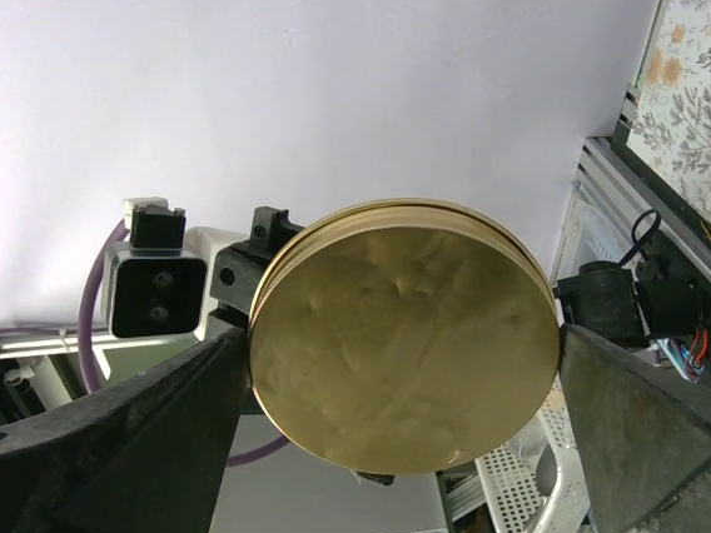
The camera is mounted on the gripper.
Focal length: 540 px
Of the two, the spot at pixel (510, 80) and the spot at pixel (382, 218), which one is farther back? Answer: The spot at pixel (510, 80) is farther.
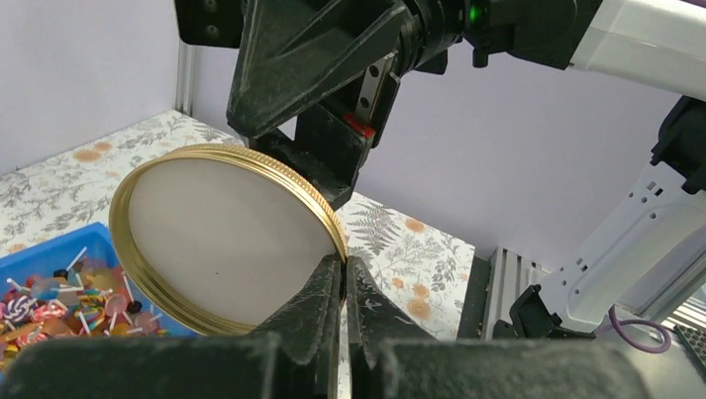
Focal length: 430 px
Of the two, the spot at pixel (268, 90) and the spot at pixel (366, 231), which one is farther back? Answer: The spot at pixel (366, 231) is farther.
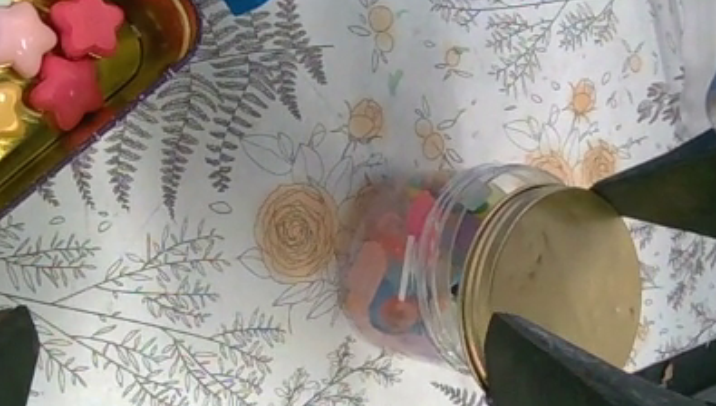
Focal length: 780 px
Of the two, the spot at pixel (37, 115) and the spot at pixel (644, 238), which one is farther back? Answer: The spot at pixel (644, 238) is farther.
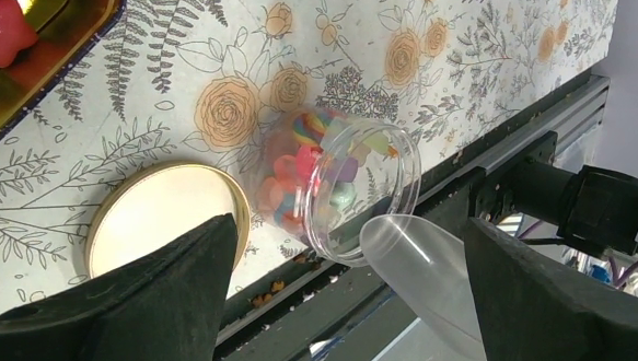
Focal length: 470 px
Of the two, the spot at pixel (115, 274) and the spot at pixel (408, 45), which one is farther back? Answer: The spot at pixel (408, 45) is farther.
